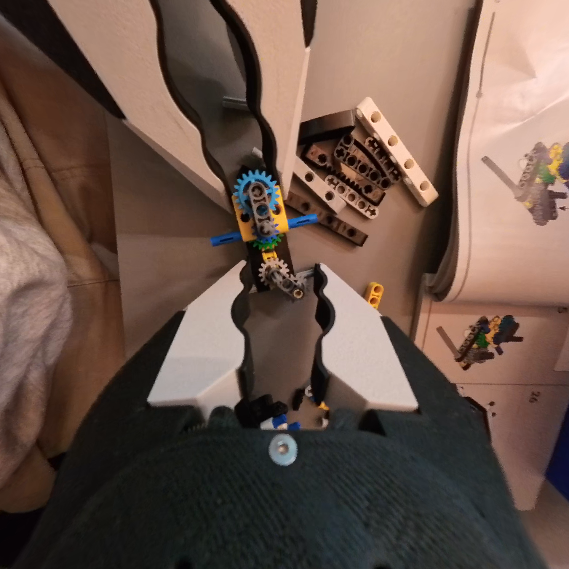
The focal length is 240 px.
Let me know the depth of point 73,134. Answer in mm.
177 millimetres.
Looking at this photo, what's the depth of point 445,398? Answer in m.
0.064 metres.
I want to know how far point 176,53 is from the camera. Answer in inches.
5.1 inches.
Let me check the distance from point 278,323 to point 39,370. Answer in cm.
16.5 centimetres.
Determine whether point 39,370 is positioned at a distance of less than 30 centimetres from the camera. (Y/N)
Y.
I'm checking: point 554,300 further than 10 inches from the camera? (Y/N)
N.
